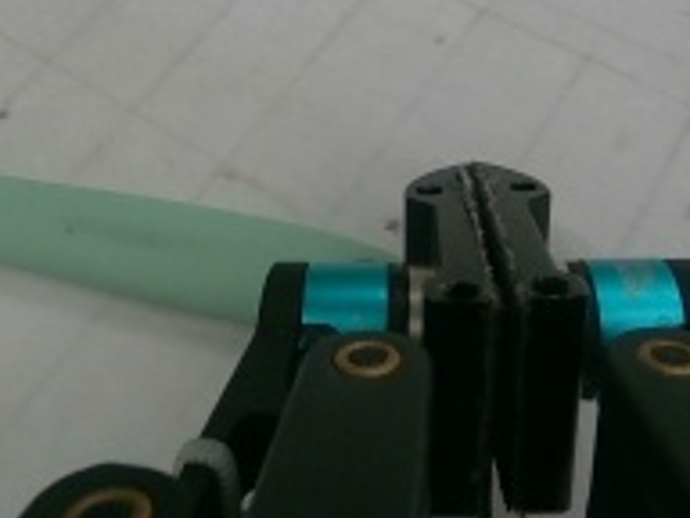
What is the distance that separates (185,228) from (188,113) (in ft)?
0.069

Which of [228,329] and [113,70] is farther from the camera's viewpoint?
[113,70]

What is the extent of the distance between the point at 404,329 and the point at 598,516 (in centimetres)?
2.5

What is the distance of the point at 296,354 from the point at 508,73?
68 mm

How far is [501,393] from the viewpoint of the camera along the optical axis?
0.077 m

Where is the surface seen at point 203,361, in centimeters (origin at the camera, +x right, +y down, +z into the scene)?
(-1.9, 1.4, 11.1)

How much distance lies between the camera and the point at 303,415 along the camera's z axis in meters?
0.062

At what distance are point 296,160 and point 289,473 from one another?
72mm

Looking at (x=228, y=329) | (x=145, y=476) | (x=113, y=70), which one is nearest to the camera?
(x=145, y=476)

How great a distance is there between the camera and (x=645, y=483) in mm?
62

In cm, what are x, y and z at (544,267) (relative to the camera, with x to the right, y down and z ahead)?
(2.0, 0.1, 7.6)

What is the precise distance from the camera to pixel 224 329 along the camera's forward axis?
11.2 cm

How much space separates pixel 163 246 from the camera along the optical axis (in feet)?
0.387

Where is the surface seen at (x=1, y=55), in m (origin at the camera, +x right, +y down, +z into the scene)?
(-0.059, -0.035, 0.136)

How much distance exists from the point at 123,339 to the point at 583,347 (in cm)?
6.6

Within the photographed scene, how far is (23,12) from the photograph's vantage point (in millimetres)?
140

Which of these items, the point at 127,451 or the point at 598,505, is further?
the point at 127,451

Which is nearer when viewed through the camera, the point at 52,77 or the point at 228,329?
the point at 228,329

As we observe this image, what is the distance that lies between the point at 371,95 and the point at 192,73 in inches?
1.21

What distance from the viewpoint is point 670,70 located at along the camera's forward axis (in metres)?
0.122

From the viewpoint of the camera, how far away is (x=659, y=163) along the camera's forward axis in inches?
4.57

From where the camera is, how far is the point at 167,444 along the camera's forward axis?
107 mm

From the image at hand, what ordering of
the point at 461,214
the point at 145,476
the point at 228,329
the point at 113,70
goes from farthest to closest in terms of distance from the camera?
the point at 113,70
the point at 228,329
the point at 461,214
the point at 145,476
